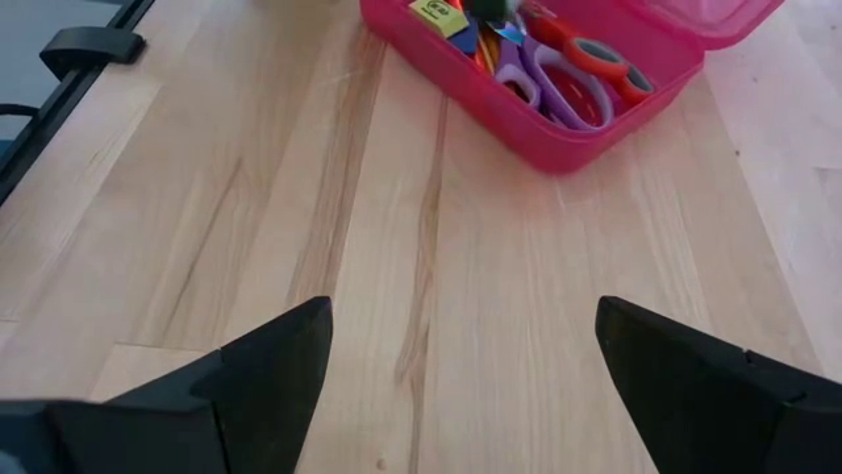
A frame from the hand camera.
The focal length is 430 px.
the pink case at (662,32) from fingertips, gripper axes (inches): right by 6 / up by 3 / forward by 8
